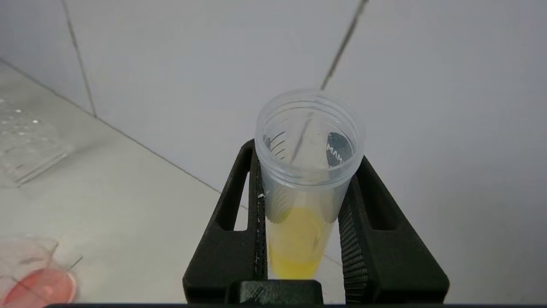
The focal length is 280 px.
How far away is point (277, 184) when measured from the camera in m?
0.09

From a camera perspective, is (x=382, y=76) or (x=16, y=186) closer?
(x=382, y=76)

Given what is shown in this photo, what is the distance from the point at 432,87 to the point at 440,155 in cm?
7.8

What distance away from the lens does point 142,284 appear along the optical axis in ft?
1.30

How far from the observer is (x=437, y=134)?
0.28 meters

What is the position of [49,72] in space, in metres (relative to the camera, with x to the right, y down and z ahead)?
(-0.443, -0.167, 0.540)

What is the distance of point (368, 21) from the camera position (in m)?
0.24

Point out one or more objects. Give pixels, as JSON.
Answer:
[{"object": "beaker", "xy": [30, 273]}]

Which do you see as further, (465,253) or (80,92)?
(80,92)

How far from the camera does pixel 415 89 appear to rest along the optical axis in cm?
26.2

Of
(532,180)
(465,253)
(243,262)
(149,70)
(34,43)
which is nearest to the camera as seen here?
(243,262)

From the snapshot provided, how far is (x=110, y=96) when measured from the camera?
0.49m

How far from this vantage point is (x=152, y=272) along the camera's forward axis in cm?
40.9

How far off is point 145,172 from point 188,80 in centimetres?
22.5

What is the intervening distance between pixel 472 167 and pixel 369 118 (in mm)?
114

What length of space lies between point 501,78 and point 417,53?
0.227 ft

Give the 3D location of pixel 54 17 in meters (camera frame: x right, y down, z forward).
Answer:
(-0.345, -0.218, 0.430)

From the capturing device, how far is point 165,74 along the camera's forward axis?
398mm
